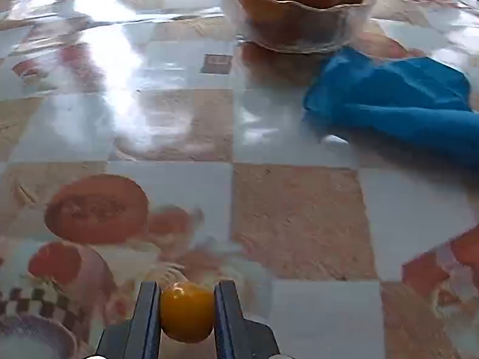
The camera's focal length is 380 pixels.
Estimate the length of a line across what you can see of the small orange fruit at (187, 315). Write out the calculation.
Physical span ≈ 2.0 cm
Edges: (187, 281), (187, 343)
Apparent span = 343 - 281 = 62 px
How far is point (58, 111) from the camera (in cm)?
23.1
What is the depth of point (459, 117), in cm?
16.4
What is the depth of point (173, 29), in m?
0.282
